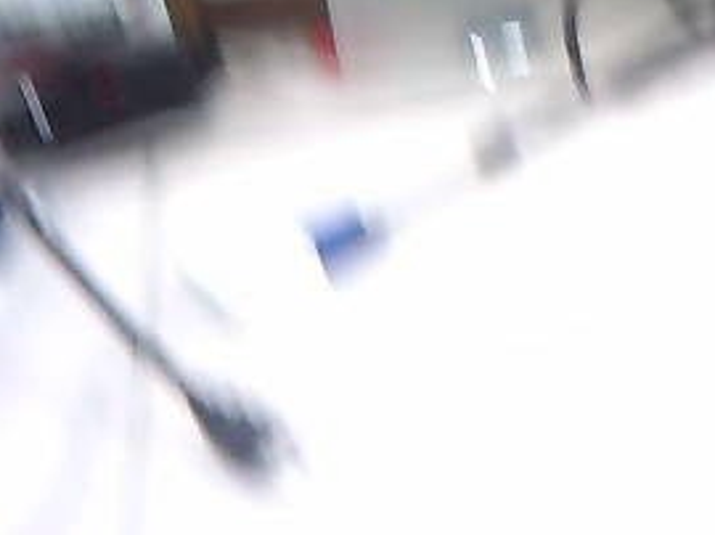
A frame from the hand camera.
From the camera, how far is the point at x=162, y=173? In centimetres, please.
Around 56.7 cm

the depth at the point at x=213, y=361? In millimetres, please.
Around 449 mm

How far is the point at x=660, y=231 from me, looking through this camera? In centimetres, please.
Around 47.7 cm

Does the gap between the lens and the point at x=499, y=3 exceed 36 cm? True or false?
True

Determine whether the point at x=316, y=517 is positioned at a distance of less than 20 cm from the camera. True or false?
False

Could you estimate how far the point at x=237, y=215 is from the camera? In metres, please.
Around 0.522 m

